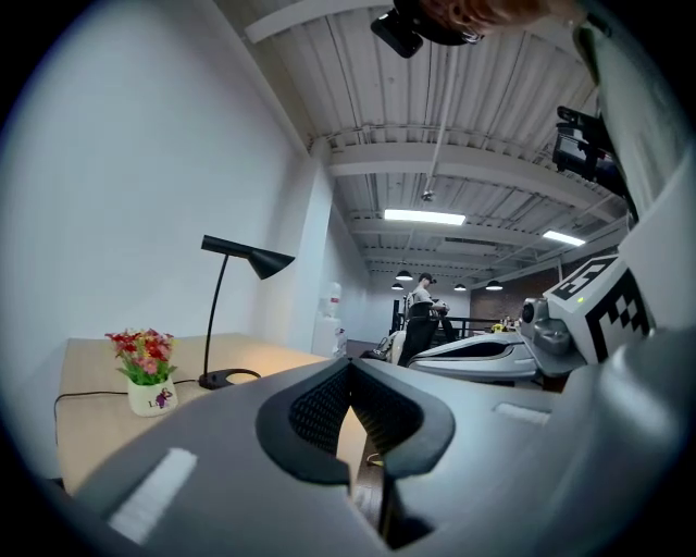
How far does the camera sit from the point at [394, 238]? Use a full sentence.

From the viewpoint of this photo, the point at [394, 238] is 4.10m away.

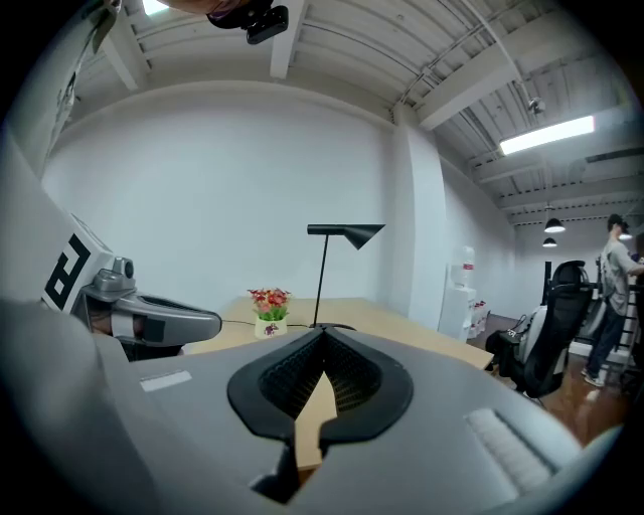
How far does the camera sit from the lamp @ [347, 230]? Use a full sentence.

From the viewpoint of this photo, the lamp @ [347, 230] is 0.57m away.

